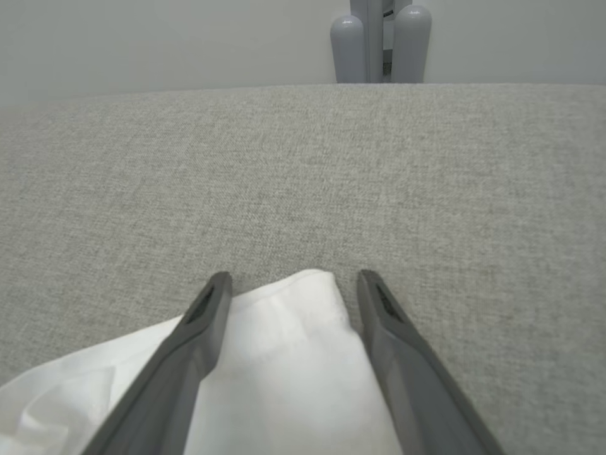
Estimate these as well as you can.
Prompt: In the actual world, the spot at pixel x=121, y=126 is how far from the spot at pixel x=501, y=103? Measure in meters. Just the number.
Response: 0.200

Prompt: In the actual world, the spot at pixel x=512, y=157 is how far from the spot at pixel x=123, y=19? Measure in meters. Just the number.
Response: 0.491

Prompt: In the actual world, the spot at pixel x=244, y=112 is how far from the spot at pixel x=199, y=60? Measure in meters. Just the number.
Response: 0.353

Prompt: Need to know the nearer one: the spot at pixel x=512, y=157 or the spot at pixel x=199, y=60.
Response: spot at pixel x=512, y=157

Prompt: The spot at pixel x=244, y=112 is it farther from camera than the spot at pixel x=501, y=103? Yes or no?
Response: yes

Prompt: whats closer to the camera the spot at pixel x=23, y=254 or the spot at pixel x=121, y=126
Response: spot at pixel x=23, y=254

